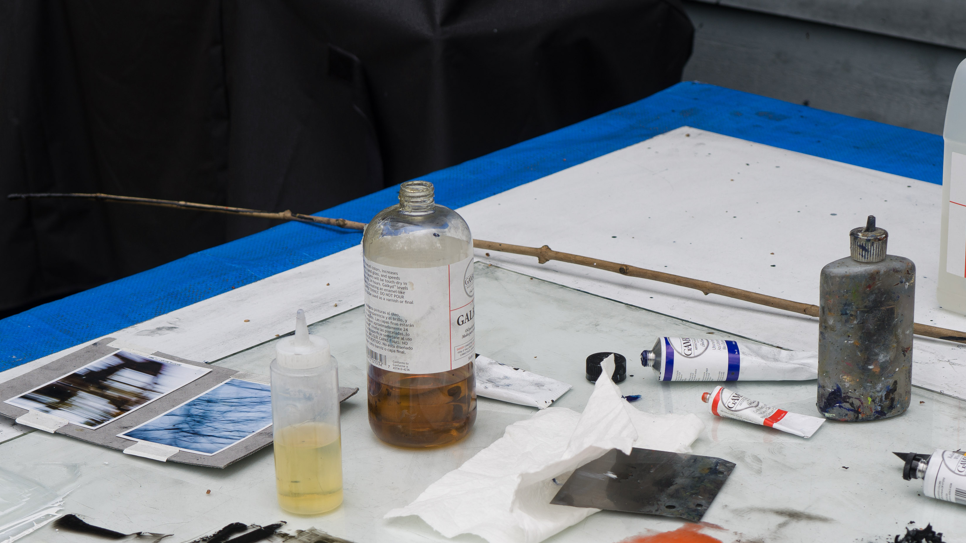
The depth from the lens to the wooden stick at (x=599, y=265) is 6 ft.
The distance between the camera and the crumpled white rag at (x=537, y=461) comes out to 4 ft.
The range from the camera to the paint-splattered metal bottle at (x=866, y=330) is 5 ft.
